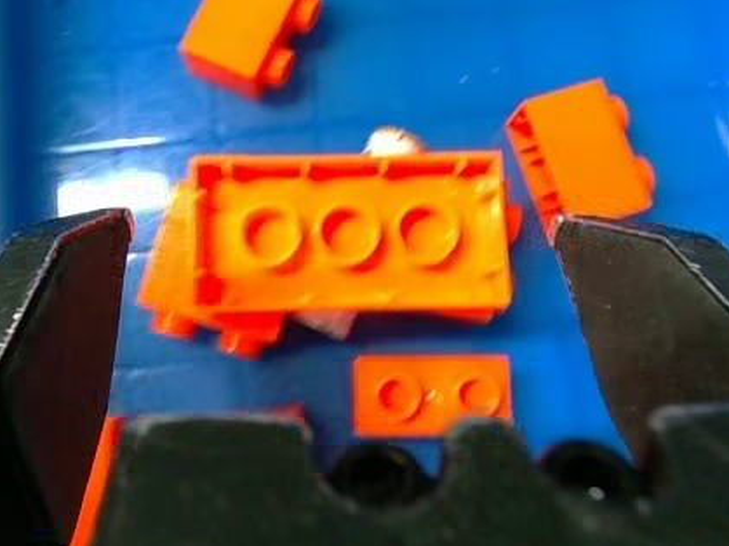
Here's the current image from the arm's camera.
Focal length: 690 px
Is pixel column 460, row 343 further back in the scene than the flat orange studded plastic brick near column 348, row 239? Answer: yes
